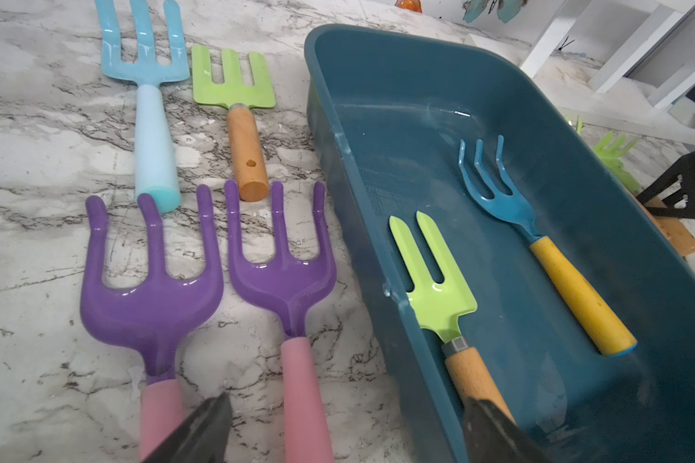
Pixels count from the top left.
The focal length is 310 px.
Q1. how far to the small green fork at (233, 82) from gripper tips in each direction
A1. To land the fingertips on the small green fork at (233, 82), translate the gripper 10.3 centimeters left, 7.6 centimeters up and 25.3 centimeters forward.

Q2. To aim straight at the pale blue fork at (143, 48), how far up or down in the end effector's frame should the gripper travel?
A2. Viewed through the wrist-mounted camera, the pale blue fork at (143, 48) is displaced vertically from the gripper's boresight by 10.2 centimeters up.

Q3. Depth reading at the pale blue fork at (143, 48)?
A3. Measured from the camera, the pale blue fork at (143, 48) is 27.5 centimeters away.

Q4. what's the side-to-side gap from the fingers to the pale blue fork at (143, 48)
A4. The sideways correction needed to align the end effector with the pale blue fork at (143, 48) is 17.8 centimeters left.

